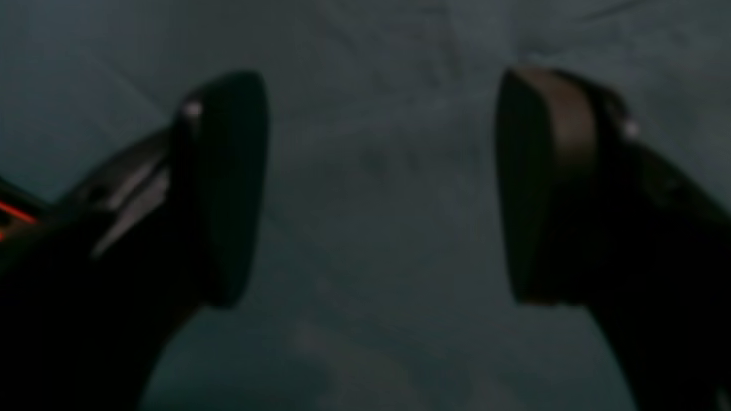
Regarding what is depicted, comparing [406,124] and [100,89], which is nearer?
[406,124]

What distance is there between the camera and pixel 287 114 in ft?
0.874

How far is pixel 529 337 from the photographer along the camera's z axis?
0.691ft

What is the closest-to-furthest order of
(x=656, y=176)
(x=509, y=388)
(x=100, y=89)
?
(x=656, y=176) → (x=509, y=388) → (x=100, y=89)

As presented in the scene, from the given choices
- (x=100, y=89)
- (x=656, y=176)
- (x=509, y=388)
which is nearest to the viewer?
(x=656, y=176)

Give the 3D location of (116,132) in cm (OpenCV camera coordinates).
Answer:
(-13.2, -4.0, 29.7)

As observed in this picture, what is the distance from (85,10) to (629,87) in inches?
11.99

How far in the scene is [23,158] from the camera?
31.2 centimetres

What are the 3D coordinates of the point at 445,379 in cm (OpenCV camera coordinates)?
(3.2, 6.7, 21.7)

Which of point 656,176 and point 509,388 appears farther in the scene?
point 509,388

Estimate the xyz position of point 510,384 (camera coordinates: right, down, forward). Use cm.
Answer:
(5.5, 6.7, 20.9)

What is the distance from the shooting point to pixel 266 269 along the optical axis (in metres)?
0.251

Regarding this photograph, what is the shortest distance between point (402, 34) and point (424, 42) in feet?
0.041

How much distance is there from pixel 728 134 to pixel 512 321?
0.112m

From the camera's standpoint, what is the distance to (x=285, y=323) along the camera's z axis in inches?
9.57

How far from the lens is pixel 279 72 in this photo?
27.4 centimetres

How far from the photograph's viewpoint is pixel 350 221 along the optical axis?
0.244 meters

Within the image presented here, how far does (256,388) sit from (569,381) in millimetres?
128

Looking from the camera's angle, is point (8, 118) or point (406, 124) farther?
point (8, 118)

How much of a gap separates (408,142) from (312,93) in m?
0.057

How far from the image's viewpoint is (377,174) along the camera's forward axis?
0.245 metres

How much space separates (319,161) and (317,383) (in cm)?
9.6

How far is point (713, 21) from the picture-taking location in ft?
0.697
